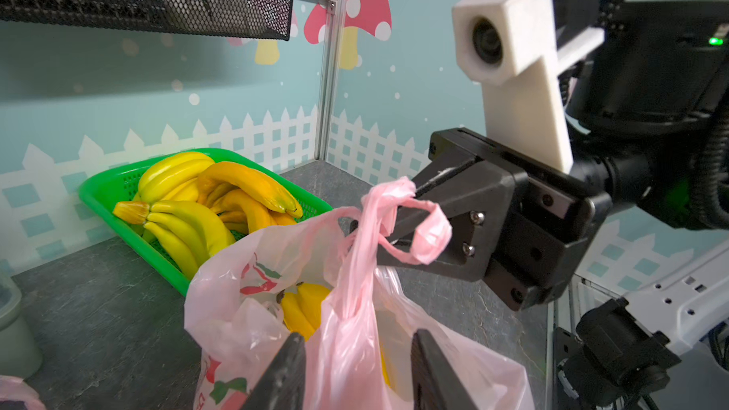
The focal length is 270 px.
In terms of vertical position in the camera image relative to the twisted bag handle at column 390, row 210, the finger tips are further down.
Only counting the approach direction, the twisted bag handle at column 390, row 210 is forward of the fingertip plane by 0.05 m.
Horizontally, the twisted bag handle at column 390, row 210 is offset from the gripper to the right.
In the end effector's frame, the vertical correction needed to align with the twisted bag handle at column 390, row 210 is 0.03 m up.
